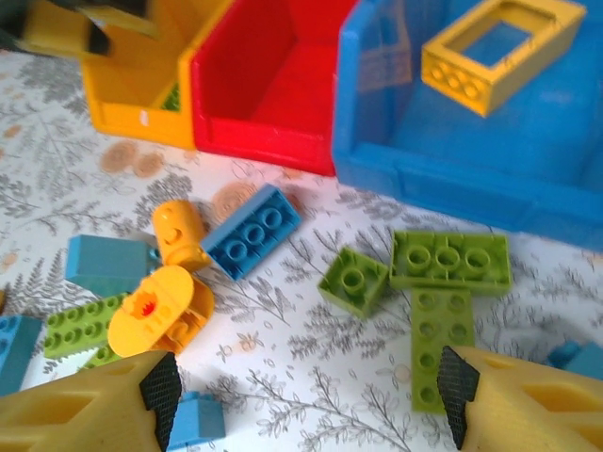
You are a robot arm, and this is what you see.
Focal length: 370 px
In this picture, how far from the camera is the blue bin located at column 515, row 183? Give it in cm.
18.5 centimeters
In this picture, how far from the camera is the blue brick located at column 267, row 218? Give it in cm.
25.4 centimeters
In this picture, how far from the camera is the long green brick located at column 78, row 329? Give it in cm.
25.7 centimeters
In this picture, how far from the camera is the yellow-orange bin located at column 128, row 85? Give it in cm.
35.0 centimeters
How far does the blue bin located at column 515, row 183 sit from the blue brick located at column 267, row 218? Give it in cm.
15.1 centimeters
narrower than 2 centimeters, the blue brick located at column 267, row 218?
no
